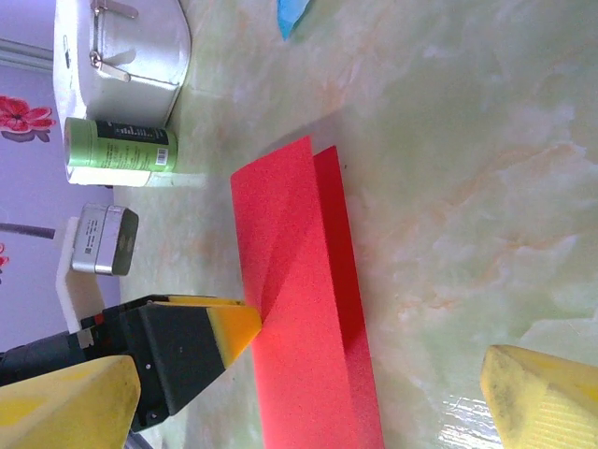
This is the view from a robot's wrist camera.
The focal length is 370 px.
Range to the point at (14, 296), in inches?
24.4 inches or so.
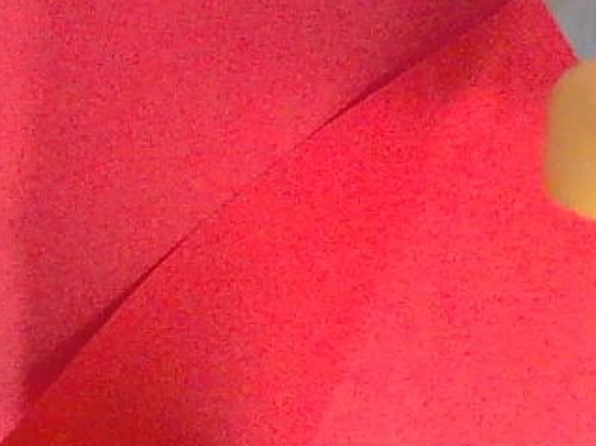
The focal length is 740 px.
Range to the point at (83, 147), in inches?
2.9 inches or so.
